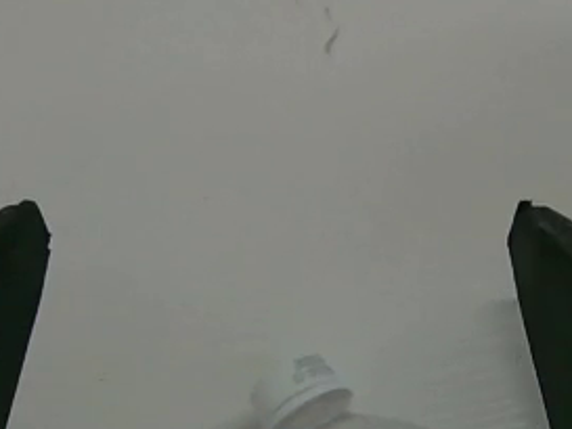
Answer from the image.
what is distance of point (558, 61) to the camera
about 39.7 cm

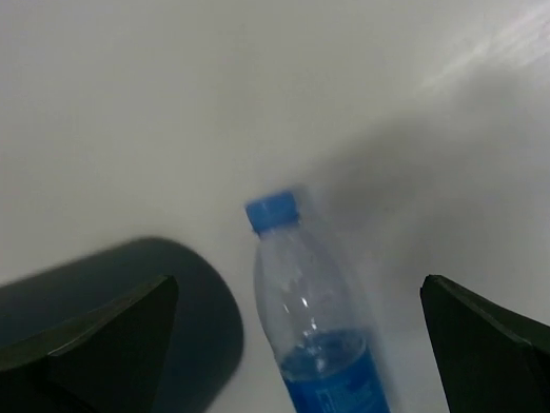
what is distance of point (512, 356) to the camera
about 7.9 cm

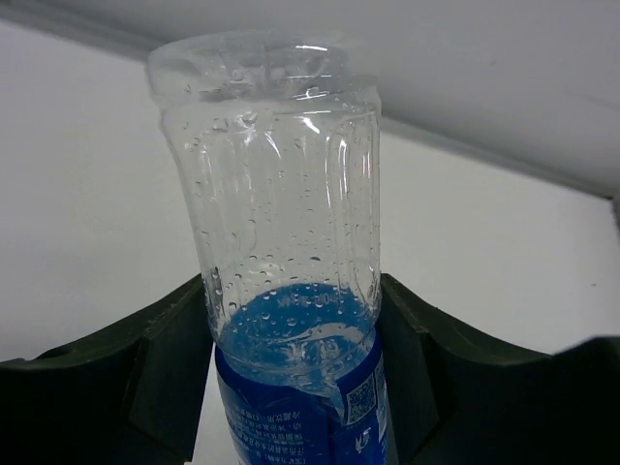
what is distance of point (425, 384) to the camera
about 8.2 cm

